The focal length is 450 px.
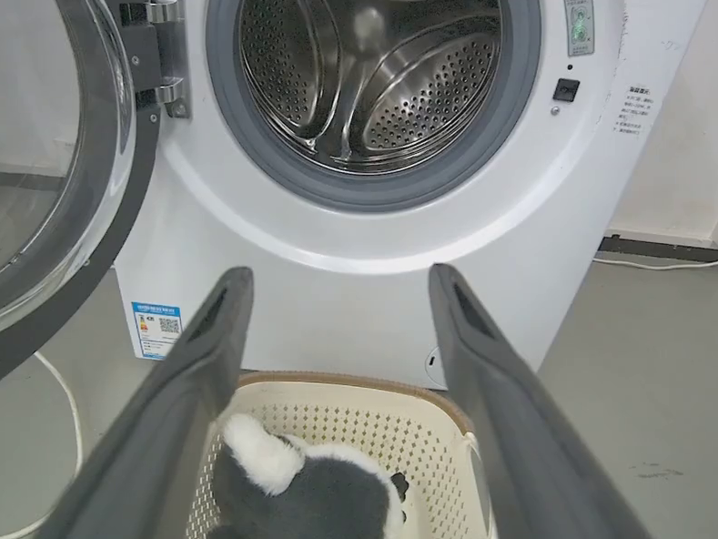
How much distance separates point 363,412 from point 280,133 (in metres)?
0.352

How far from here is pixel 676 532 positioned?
1.867 feet

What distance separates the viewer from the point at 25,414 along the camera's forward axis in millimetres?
597

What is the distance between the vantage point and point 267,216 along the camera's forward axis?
21.49 inches

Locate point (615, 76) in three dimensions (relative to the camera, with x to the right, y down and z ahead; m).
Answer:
(0.256, -0.193, 0.438)

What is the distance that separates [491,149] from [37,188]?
0.444 meters

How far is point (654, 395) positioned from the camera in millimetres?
770

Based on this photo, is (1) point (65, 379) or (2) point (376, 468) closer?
(2) point (376, 468)

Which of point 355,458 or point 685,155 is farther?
point 685,155

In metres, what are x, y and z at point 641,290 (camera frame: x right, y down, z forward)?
(0.662, 0.049, 1.027)

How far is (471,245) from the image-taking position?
548mm

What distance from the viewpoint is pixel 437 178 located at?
52.1 centimetres

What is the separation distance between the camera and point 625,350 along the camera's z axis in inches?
33.79

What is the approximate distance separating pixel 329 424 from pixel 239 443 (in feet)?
0.424

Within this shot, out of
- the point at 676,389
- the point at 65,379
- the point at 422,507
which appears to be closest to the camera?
the point at 422,507

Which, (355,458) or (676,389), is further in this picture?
(676,389)

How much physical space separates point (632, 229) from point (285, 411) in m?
1.016

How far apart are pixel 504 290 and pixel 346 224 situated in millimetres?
224

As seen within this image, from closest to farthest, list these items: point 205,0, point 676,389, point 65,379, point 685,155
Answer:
1. point 205,0
2. point 65,379
3. point 676,389
4. point 685,155

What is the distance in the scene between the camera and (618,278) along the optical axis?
1.060 m

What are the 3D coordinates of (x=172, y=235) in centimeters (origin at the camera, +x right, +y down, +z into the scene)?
(-23.2, -4.3, 54.7)

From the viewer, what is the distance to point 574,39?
43.9 centimetres

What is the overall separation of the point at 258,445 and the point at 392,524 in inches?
6.24
